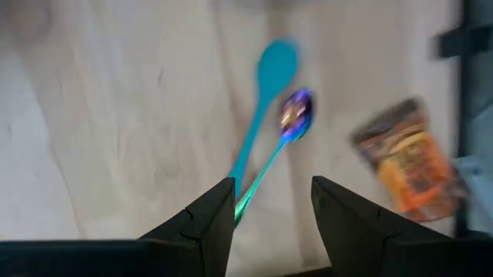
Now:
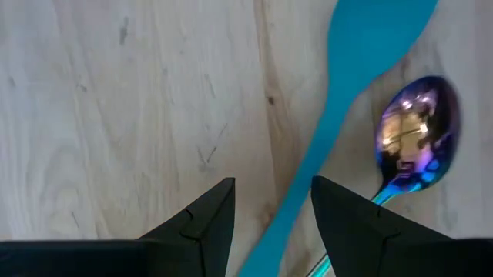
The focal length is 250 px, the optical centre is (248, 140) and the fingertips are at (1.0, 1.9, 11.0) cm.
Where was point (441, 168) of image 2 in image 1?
[306, 127]
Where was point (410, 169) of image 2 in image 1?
[294, 129]
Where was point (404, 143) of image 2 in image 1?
[293, 118]
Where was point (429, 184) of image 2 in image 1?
[302, 135]
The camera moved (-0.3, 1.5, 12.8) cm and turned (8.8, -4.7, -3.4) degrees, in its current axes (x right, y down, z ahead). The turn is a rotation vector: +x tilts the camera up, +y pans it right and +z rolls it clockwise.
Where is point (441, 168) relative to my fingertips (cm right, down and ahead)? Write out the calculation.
Match in image 1: (306, 127)
Lens distortion: small
Corrected for the turn = (306, 127) rotated by (-8.8, 4.7, 3.4) degrees = (328, 170)
Disparity in x = 328 - 441 = -113 px
Pixels from centre = 328 - 248 = 80 px
Depth = (focal length * move right - pixels from centre * move ahead) / disparity = (250 * (-0.3) - 80 * 12.8) / (-113) = (-75 - 1024) / (-113) = -1099 / (-113) = 9.7 cm
Right of the camera = (x - centre x) * depth / focal length = (441 - 248) * 9.7 / 250 = 7.5 cm
Down from the camera = (y - centre y) * depth / focal length = (168 - 140) * 9.7 / 250 = 1.1 cm
From the fingertips = (right, down, depth) - fingertips = (7.5, 1.1, 9.7) - (1.0, 1.9, 11.0) = (6.5, -0.8, -1.3) cm
Between the fingers? no
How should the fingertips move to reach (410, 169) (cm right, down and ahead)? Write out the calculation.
Match in image 1: (294, 129)
Lens distortion: small
Corrected for the turn = (294, 129) rotated by (-8.8, 4.7, 3.4) degrees = (315, 171)
Disparity in x = 315 - 410 = -95 px
Pixels from centre = 315 - 248 = 67 px
Depth = (focal length * move right - pixels from centre * move ahead) / disparity = (250 * (-0.3) - 67 * 12.8) / (-95) = (-75 - 857.6) / (-95) = -932.6 / (-95) = 9.8 cm
Right of the camera = (x - centre x) * depth / focal length = (410 - 248) * 9.8 / 250 = 6.4 cm
Down from the camera = (y - centre y) * depth / focal length = (169 - 140) * 9.8 / 250 = 1.1 cm
From the fingertips = (right, down, depth) - fingertips = (6.4, 1.1, 9.8) - (1.0, 1.9, 11.0) = (5.4, -0.8, -1.2) cm
Between the fingers? no
